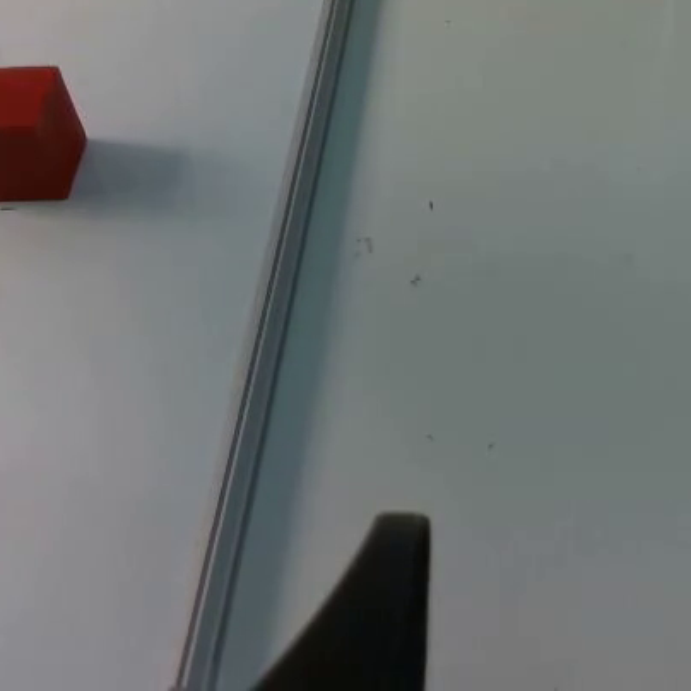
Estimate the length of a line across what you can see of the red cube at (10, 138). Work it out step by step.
True size ≈ 6.6 cm
Endpoints: (8, 69), (12, 201)
Size in the image = sqrt((12 - 8)^2 + (201 - 69)^2) = 132 px
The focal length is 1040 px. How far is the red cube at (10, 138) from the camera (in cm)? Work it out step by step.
Distance = focal length * true size / size in the image = 1040 * 6.6 / 132 = 52.0 cm
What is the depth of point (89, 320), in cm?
48.8
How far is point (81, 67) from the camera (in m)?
0.619
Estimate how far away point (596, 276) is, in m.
0.502
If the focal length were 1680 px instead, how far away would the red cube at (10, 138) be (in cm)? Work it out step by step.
Distance = focal length * true size / size in the image = 1680 * 6.6 / 132 = 84.0 cm
